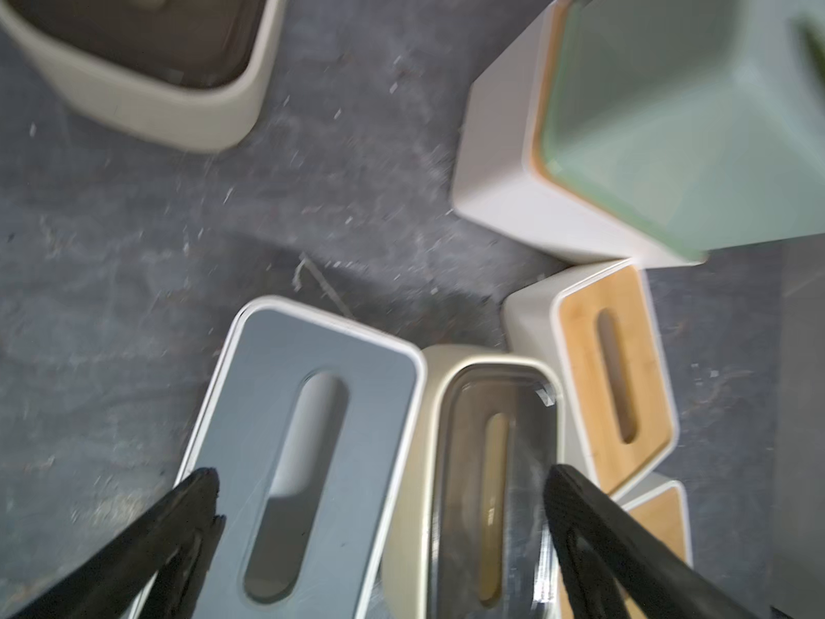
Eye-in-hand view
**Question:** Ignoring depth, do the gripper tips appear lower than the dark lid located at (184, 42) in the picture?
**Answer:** yes

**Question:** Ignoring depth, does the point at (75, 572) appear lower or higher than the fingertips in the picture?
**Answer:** lower

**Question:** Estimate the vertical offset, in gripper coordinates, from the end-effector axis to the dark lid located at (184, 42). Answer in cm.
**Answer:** 11.6 centimetres up

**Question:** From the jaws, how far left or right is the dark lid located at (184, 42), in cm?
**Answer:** 10.1 centimetres left

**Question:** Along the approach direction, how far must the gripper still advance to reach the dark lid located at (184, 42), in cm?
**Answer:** 14.8 centimetres

